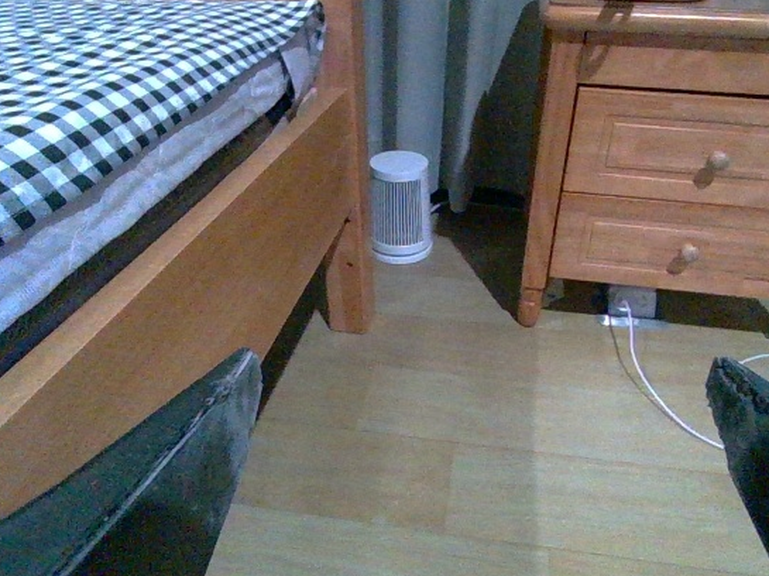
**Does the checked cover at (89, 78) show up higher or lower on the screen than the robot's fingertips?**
higher

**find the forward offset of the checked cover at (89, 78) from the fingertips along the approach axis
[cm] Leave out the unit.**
26.0

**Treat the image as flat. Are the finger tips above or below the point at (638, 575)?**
above

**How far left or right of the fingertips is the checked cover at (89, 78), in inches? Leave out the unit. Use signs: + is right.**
-8.3

